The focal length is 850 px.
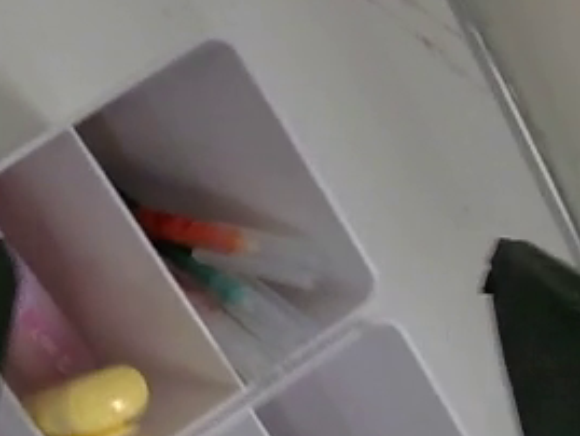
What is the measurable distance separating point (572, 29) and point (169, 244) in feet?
1.00

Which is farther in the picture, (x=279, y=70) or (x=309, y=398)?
(x=279, y=70)

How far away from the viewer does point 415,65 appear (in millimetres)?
468

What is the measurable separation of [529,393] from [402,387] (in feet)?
0.49

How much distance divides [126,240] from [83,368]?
0.08 m

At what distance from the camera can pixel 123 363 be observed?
298 mm

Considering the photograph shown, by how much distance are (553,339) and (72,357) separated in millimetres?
219

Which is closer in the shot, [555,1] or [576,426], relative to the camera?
[576,426]

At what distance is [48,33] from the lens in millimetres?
350

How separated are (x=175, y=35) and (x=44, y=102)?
7.2cm

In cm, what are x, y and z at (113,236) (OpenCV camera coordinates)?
(-5.3, 0.5, 25.1)

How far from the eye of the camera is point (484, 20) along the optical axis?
521 millimetres

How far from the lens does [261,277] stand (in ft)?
0.89

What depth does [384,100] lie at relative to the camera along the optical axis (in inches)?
17.79

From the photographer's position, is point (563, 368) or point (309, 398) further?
point (309, 398)

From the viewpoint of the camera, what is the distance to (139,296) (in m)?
0.26

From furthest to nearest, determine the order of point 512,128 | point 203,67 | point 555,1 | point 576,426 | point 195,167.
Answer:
point 512,128
point 555,1
point 195,167
point 203,67
point 576,426

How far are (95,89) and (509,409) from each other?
11.23 inches

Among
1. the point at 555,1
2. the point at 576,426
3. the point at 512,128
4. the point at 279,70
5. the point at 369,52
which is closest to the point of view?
the point at 576,426

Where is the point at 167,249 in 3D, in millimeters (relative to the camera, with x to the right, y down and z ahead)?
(-43, 10, 293)

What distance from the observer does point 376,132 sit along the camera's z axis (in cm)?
44.6

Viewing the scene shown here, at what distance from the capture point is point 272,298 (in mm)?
265

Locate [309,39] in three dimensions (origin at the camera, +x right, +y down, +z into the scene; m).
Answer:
(0.010, -0.091, 0.428)
